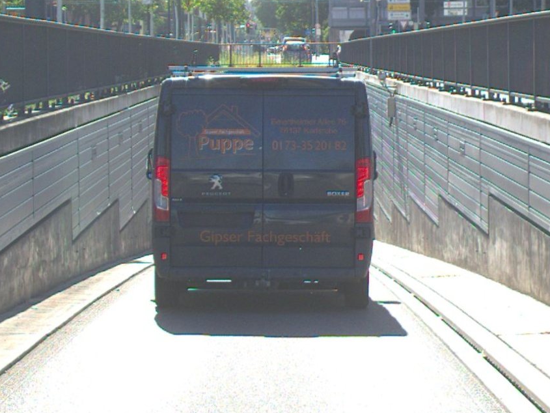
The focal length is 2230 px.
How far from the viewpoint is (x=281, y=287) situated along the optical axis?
19.4 metres

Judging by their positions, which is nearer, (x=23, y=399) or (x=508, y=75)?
(x=23, y=399)

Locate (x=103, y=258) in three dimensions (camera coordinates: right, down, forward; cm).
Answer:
(-211, 64, 2754)

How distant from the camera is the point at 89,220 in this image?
25.6 meters

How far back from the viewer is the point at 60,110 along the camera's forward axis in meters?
24.8

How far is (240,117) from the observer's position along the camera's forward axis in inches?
778

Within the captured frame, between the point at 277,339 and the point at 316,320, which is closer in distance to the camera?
the point at 277,339

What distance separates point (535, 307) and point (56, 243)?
16.4ft

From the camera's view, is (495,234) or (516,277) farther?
(495,234)

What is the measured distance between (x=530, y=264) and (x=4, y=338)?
840cm

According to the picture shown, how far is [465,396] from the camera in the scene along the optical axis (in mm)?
13272

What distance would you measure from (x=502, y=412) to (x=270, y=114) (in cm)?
767

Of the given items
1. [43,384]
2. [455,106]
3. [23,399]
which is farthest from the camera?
[455,106]

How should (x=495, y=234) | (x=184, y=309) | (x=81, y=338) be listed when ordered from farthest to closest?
(x=495, y=234), (x=184, y=309), (x=81, y=338)

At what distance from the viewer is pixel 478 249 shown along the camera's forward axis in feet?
98.9

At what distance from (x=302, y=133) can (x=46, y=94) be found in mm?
4539

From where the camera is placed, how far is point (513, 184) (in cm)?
2539

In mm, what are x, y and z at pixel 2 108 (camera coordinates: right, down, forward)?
(-2428, -869, 19883)

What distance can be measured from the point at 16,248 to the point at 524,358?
208 inches

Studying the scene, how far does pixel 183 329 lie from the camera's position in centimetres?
1817

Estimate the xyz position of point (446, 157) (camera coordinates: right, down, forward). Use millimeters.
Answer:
(2798, -788, 36419)

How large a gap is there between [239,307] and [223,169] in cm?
191

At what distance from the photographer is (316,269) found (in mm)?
19739
